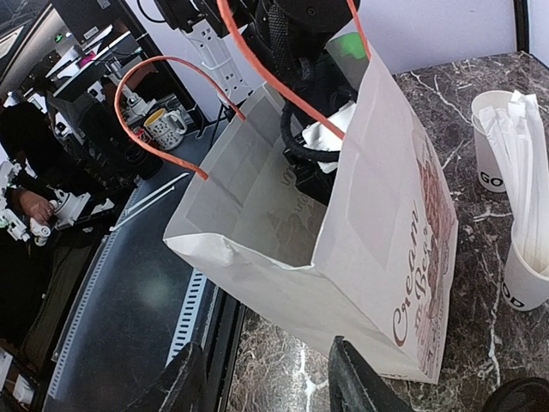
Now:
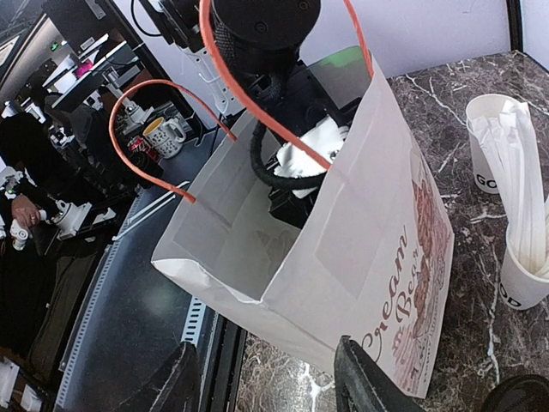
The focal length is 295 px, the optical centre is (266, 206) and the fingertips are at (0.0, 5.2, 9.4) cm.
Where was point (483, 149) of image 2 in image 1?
[490, 141]
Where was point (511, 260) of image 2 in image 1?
[516, 258]
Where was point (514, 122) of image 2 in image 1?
[523, 112]
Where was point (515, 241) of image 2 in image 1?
[521, 238]
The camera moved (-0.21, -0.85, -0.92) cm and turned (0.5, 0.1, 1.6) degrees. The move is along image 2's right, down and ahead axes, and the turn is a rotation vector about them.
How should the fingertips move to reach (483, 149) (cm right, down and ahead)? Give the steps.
In image 1: (490, 141)
Lens distortion: too large to triangulate
Depth by eye ≈ 18.9 cm
Right of the camera ≈ 17.4 cm
Down from the camera ≈ -4.6 cm
Offset = (right, down, depth) − fingertips = (17.4, -4.6, 18.9) − (0.0, 5.2, 9.4) = (17.4, -9.8, 9.5) cm
Would closing now pinch that exact spot? no
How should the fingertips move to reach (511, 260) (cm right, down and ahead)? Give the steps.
In image 1: (516, 258)
Lens distortion: too large to triangulate
Depth by eye ≈ 20.2 cm
Right of the camera ≈ 22.5 cm
Down from the camera ≈ 4.9 cm
Offset = (right, down, depth) − fingertips = (22.5, 4.9, 20.2) − (0.0, 5.2, 9.4) = (22.5, -0.3, 10.8) cm
Would closing now pinch that exact spot? no
